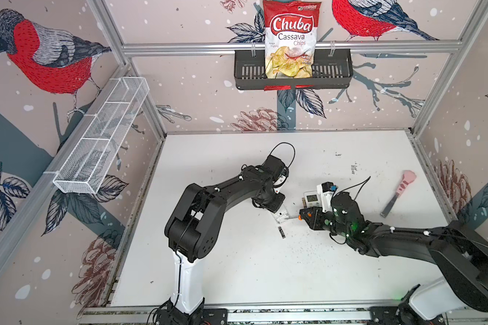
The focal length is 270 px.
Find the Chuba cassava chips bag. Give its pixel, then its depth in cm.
(290, 28), 84.3 cm
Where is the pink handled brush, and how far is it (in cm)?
(409, 176), 104.2 cm
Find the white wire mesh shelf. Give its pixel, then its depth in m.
(83, 167), 0.718 m
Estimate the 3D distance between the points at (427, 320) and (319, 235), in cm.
37.7
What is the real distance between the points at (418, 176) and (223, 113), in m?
0.864
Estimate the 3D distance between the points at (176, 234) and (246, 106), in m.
0.756
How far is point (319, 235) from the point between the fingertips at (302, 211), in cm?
11.2
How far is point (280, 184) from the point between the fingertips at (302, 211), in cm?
12.4
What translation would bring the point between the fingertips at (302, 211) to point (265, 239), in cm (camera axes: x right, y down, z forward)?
-12.3, 10.0, 1.8
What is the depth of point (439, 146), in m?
1.109
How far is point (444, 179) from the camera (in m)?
1.078
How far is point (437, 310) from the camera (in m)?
0.580
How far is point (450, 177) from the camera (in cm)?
104.4
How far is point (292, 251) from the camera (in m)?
0.885
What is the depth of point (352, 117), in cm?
122.8
